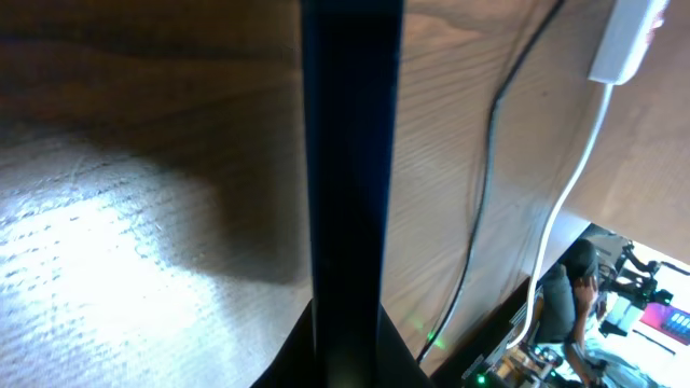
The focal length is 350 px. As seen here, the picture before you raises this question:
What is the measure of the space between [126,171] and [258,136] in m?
0.040

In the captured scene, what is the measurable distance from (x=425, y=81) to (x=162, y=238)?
128 millimetres

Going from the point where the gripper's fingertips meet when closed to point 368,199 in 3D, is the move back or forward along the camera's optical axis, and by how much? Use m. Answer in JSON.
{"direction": "back", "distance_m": 0.044}

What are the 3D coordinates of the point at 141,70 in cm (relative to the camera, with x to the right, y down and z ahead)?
(-5.1, -3.1, 8.6)

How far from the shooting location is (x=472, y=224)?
286 millimetres

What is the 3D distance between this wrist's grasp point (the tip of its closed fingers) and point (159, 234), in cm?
6.3

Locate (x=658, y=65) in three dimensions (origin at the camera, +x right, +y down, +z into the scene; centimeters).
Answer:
(46.5, -19.4, 51.9)

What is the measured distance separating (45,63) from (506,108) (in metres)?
0.237

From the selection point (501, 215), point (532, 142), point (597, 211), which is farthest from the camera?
point (597, 211)

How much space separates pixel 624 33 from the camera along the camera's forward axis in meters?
0.288

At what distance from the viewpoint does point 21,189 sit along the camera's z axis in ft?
0.265

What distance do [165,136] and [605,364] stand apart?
1783 mm

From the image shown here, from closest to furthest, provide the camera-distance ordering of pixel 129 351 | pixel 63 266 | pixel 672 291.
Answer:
1. pixel 63 266
2. pixel 129 351
3. pixel 672 291

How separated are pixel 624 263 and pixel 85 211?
2.532 m

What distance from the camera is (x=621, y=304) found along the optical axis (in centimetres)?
204.1

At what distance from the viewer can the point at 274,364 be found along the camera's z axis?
6.1 centimetres

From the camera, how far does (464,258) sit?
0.305 metres

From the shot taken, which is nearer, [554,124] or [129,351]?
[129,351]

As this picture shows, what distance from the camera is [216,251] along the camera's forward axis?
0.125m

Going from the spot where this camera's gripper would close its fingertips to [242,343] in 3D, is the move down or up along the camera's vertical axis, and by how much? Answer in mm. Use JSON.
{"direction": "down", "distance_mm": 33}

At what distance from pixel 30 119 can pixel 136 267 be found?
0.165ft

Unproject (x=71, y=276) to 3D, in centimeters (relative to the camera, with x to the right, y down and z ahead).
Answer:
(-7.6, 2.3, 9.6)

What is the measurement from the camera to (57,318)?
0.323 ft

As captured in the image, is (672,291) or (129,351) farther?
(672,291)

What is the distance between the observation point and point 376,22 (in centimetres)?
4.2

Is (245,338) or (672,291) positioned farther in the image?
(672,291)

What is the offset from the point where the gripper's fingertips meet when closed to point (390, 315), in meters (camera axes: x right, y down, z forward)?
(0.032, 0.053, 0.157)
